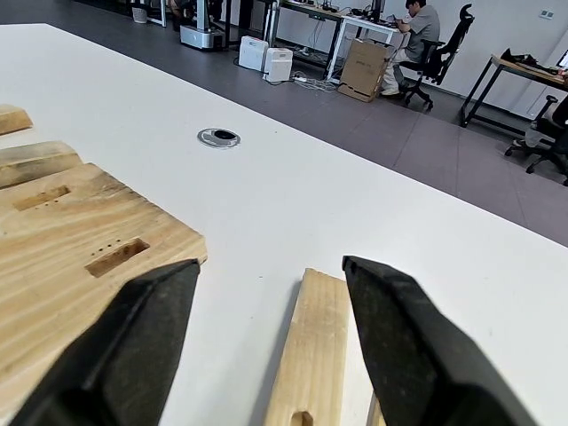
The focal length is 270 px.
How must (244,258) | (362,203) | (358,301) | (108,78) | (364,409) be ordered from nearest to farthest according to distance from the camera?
(358,301)
(364,409)
(244,258)
(362,203)
(108,78)

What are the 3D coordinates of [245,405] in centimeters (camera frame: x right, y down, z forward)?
(-1.9, 8.8, 13.8)

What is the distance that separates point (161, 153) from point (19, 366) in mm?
229

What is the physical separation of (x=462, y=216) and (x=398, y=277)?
0.922 ft

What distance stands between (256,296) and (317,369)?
0.215 feet

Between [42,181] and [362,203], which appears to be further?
[362,203]

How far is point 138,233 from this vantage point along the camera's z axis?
0.577 ft

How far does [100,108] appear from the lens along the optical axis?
338 mm

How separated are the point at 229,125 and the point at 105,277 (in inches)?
10.68

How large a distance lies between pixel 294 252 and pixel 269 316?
0.200 feet

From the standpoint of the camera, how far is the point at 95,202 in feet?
0.62

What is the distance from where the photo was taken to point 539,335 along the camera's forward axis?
203 millimetres

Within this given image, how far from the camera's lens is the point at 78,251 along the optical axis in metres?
0.16

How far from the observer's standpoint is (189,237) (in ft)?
0.60

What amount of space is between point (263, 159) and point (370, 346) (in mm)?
270

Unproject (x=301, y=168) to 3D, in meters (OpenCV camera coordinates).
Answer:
(0.023, -0.075, 0.315)

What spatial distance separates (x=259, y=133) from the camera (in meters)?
0.36

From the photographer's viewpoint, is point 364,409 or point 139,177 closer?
point 364,409

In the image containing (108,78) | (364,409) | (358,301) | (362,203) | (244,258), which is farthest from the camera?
(108,78)

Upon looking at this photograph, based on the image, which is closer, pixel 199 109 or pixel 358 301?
pixel 358 301

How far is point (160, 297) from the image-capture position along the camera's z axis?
7.1cm

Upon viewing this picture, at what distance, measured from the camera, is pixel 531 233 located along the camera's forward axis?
0.965 ft

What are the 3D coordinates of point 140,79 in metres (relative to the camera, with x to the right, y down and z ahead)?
(-0.220, -0.239, 0.421)
